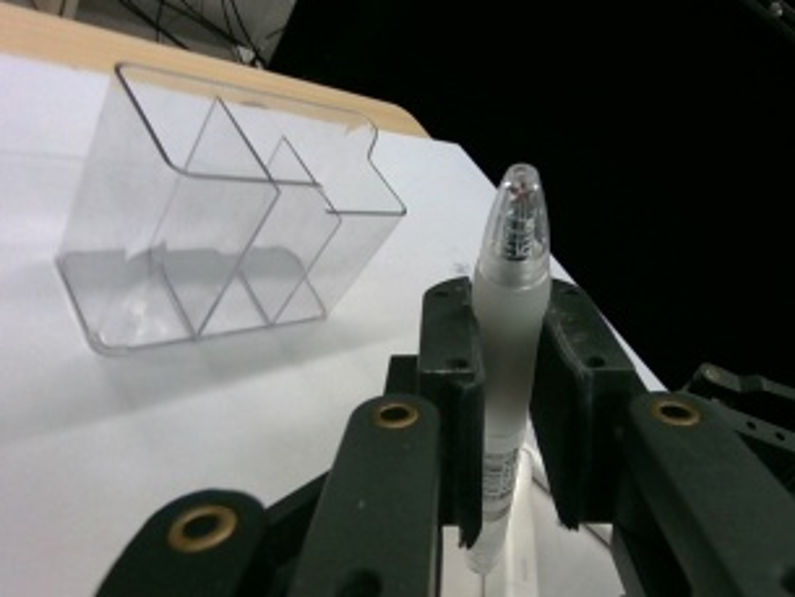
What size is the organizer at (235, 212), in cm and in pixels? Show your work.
Physical size ~ 12.9 cm
Edge pixels: (77, 199), (365, 262)
Apparent size = sqrt((365 - 77)**2 + (262 - 199)**2) = 295 px
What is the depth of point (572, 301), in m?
0.100
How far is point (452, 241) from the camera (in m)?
0.488
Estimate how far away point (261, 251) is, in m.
0.241
